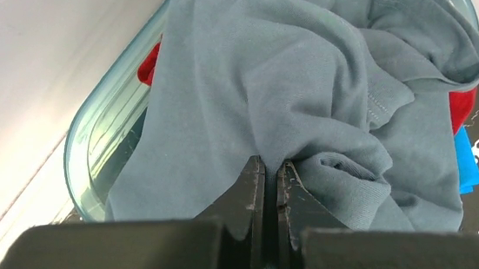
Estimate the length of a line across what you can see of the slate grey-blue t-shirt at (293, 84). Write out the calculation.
True size ≈ 17.7 cm
Endpoints: (157, 61), (448, 111)
Size in the image = √((448 − 157)² + (111 − 61)²) = 295 px
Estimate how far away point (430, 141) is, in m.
0.206
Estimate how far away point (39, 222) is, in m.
0.323
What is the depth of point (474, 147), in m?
0.390
